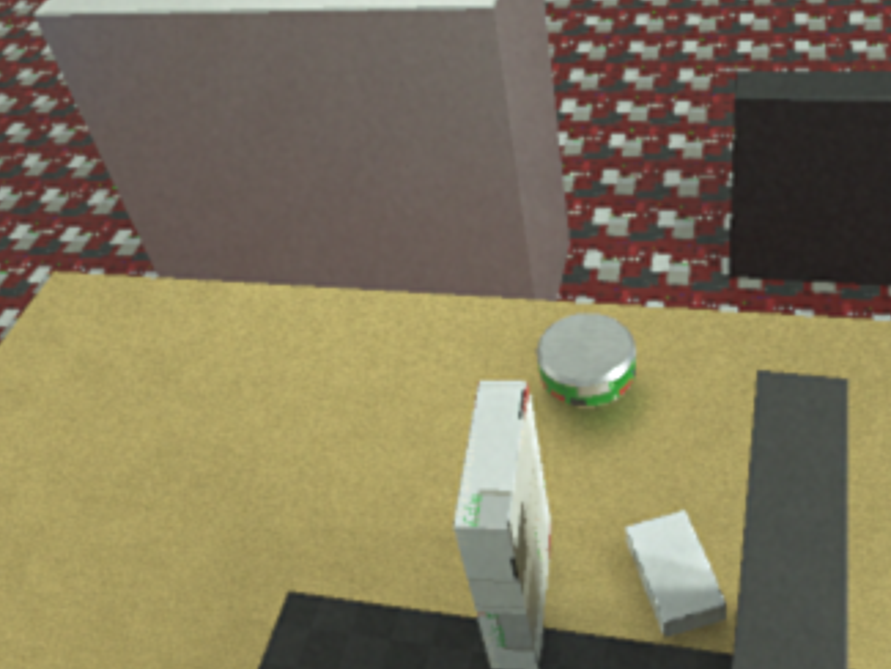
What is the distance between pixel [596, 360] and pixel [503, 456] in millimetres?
254

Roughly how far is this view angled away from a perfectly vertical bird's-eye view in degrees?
45

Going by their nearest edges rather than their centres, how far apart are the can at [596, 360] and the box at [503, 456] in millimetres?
122

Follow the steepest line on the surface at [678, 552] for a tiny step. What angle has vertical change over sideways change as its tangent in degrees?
0

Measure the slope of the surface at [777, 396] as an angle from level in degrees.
0

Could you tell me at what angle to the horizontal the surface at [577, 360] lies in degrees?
0

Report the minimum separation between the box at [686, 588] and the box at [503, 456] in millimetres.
57

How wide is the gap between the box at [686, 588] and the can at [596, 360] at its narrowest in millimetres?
130

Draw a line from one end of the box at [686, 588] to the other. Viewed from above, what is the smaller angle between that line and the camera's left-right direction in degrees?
79

